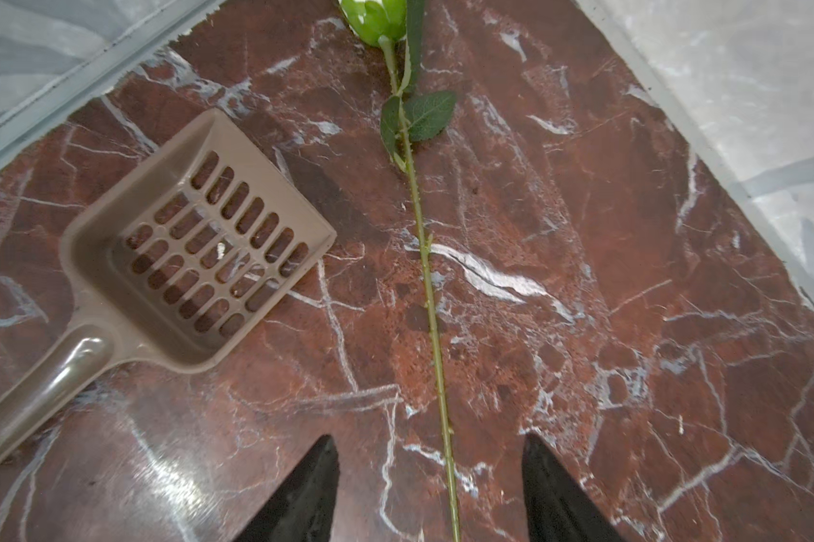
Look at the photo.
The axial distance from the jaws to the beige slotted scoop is 0.105 meters.
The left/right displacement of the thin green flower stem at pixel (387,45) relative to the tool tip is 0.021 meters to the left.
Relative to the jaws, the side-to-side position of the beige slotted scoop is 0.122 meters to the left.
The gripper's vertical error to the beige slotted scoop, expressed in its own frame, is 0.023 meters up.
